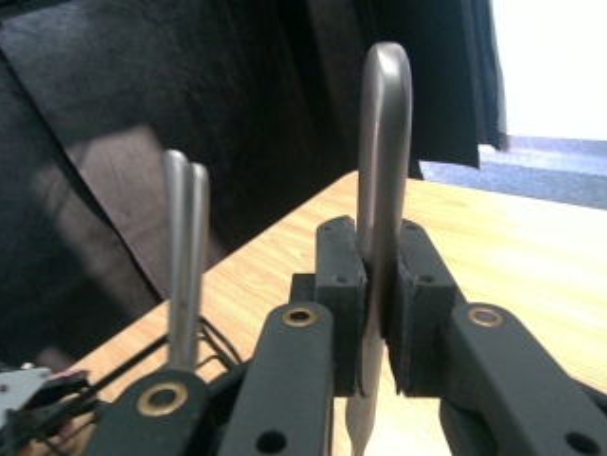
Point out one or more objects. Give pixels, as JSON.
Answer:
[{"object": "knife", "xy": [384, 143]}]

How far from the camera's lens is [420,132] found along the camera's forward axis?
1526mm

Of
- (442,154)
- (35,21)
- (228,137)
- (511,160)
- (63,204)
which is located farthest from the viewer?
(511,160)

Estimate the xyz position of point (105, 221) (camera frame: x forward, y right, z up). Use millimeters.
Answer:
(1187, -550, 19)

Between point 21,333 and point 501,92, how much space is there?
1.96 m

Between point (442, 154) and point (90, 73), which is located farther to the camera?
point (442, 154)

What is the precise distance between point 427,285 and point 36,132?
120.8 centimetres

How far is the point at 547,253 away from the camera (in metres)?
0.38

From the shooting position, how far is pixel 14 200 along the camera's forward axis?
1047mm

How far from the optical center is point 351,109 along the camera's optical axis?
158.4 cm

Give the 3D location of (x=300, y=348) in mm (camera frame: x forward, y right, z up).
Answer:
(64, 0, -19)

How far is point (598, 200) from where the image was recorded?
4.488 ft

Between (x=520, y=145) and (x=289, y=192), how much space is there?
1124mm

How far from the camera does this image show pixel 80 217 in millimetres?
1145

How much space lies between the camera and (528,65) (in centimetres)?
162.2

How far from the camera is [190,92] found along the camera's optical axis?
1.21 m

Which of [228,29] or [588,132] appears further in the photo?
[588,132]

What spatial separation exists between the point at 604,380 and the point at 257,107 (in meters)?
1.24
